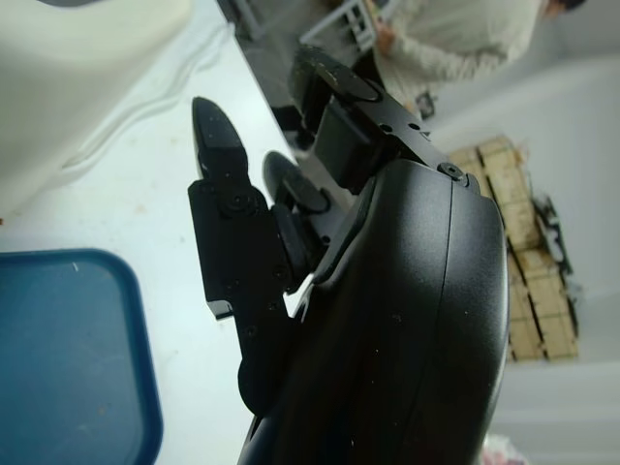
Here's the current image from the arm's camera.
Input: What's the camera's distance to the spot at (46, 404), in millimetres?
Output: 166 millimetres
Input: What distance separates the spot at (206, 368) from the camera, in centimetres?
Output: 27.1 centimetres
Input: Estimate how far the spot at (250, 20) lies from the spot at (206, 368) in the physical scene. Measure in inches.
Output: 84.6 inches
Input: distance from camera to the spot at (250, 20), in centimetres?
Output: 184.2 centimetres
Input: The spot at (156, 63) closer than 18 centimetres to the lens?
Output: no
